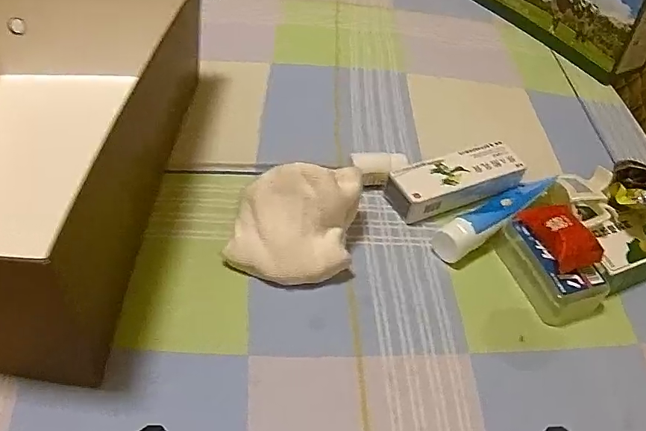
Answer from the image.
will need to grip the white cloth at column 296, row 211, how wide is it 0.075m
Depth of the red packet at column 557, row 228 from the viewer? 0.374m
